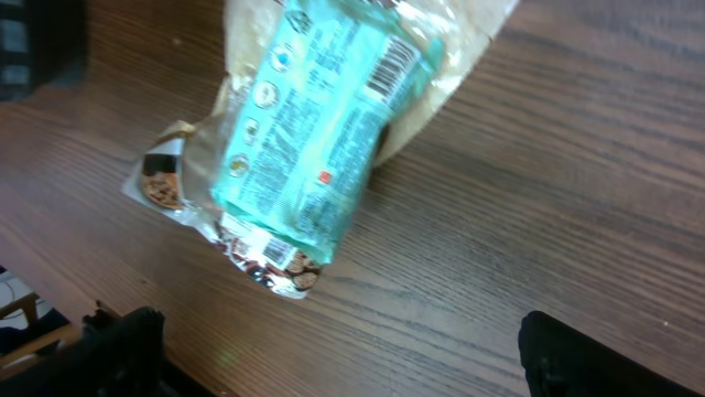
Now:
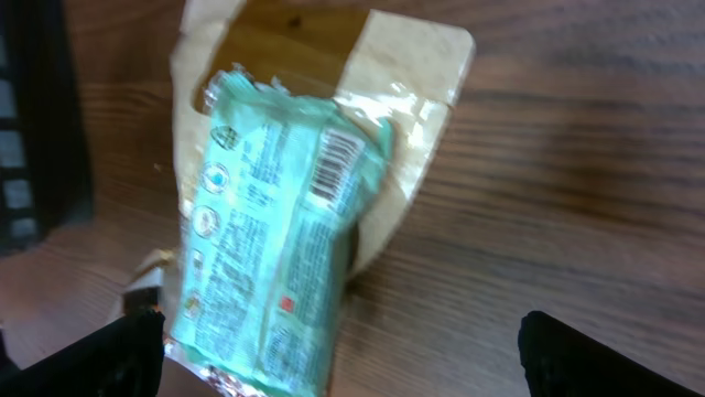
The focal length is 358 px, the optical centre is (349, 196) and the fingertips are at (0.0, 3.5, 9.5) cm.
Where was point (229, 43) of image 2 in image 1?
out of view
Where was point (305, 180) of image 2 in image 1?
[364, 75]
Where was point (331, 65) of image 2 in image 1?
out of view
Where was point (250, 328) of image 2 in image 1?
[289, 192]
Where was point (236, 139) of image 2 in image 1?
[309, 25]
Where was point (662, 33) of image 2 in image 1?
[665, 15]
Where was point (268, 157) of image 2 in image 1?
[335, 48]
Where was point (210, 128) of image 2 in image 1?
[285, 10]
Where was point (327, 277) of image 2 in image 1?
[368, 157]
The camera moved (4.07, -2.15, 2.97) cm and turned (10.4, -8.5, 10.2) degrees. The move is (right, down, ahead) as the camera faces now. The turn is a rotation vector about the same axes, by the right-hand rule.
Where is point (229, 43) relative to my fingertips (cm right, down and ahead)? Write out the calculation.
Same point in image 1: out of view, so can't triangulate
Estimated depth ≈ 16.6 cm
Right of the camera = (x − centre x) × depth / focal length = (229 − 349) × 16.6 / 358 = -5.6 cm
Down from the camera = (y − centre y) × depth / focal length = (43 − 196) × 16.6 / 358 = -7.1 cm
Offset = (right, down, depth) − fingertips = (-5.6, -7.1, 16.6) − (0.0, 3.5, 9.5) = (-5.6, -10.6, 7.1) cm
Is that point where the fingertips would close? no
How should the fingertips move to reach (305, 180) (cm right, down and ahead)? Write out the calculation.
Same point in image 1: (364, 75)
Lens distortion: small
Without the rotation = (364, 75) rotated by (-10.4, 8.5, -10.2) degrees = (400, 137)
Parallax in x = 400 − 305 = 95 px
Pixels from centre = 400 − 349 = 51 px
Depth = (focal length × move right − pixels from centre × move ahead) / parallax = (358 × 4.07 − 51 × 2.97) / 95 = (1457.06 − 151.47) / 95 = 1305.59 / 95 = 13.7 cm
Right of the camera = (x − centre x) × depth / focal length = (305 − 349) × 13.7 / 358 = -1.7 cm
Down from the camera = (y − centre y) × depth / focal length = (180 − 196) × 13.7 / 358 = -0.6 cm
Offset = (right, down, depth) − fingertips = (-1.7, -0.6, 13.7) − (0.0, 3.5, 9.5) = (-1.7, -4.1, 4.2) cm
Is that point where the fingertips would close? no
